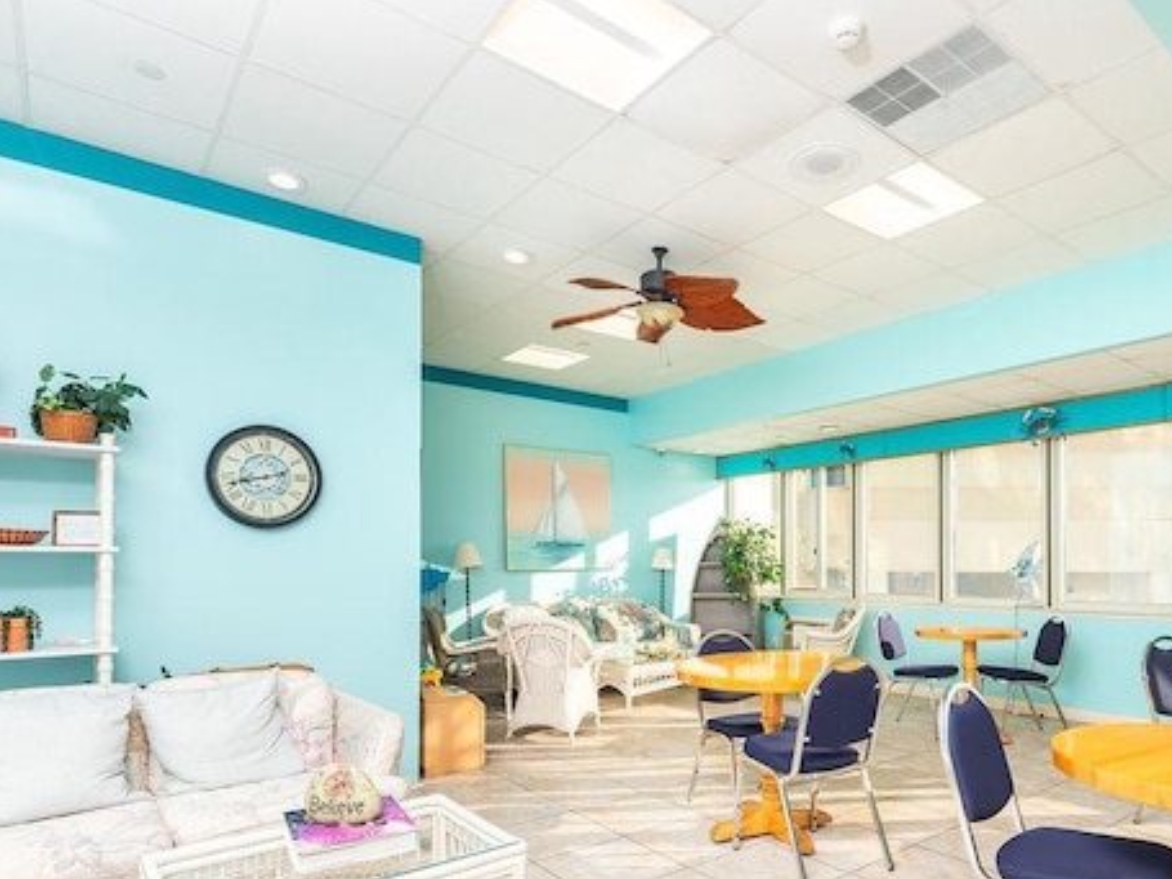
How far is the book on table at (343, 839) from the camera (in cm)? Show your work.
Edges: (286, 843), (416, 824)
Real size ≈ 34.7 cm
Apparent size = sqrt((416 - 286)^2 + (843 - 824)^2) = 131 px
Focal length ≈ 750 px
Distance = focal length * real size / apparent size = 750 * 34.7 / 131 = 198.7 cm
